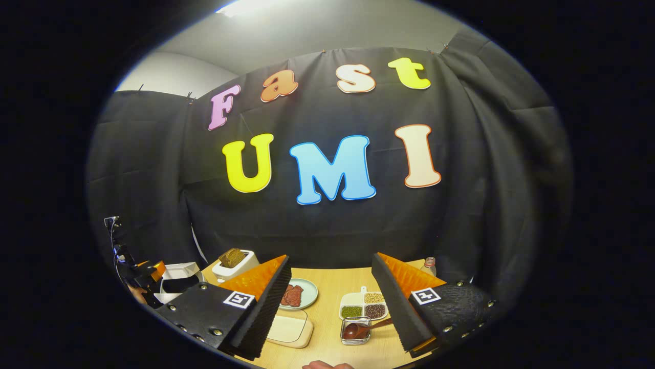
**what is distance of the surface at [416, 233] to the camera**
around 64cm

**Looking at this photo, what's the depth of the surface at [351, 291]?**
around 49cm

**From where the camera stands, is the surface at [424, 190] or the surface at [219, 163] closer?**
the surface at [424, 190]

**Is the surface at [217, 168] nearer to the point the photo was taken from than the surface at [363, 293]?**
no

